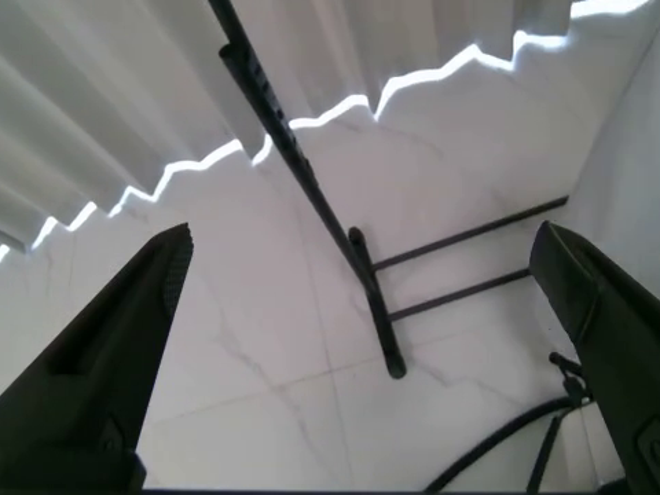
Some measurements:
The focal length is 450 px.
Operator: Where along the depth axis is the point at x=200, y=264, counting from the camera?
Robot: 1293 mm.
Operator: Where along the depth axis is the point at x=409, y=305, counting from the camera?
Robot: 1067 mm.
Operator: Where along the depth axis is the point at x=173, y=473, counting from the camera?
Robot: 1024 mm.
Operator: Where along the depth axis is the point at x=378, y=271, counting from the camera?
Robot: 1135 mm.
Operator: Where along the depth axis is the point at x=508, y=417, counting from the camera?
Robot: 895 mm.
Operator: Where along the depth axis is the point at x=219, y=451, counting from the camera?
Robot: 1021 mm.
